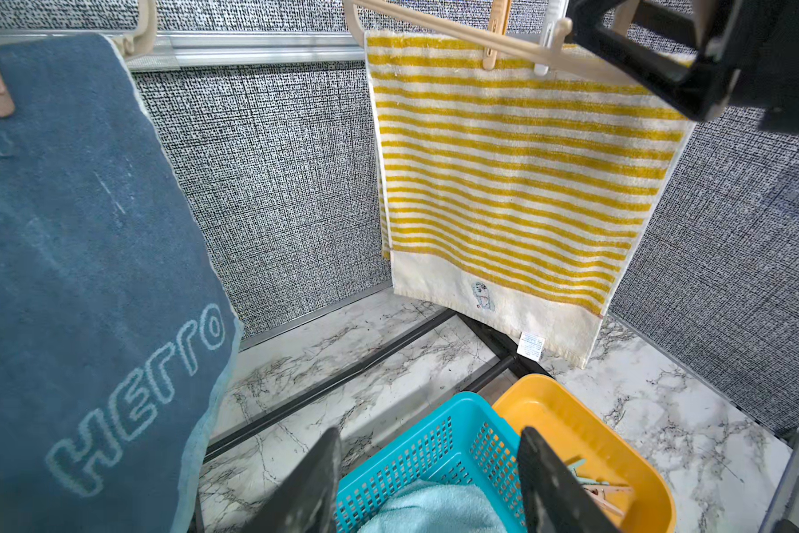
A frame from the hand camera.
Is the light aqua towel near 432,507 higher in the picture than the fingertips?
no
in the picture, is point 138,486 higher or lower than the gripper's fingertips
lower
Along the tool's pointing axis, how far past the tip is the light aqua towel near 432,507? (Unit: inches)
about 6.1 in
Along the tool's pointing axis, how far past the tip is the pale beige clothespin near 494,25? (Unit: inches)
about 11.1 in
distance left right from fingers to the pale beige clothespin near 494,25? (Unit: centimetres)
right 6.4 cm
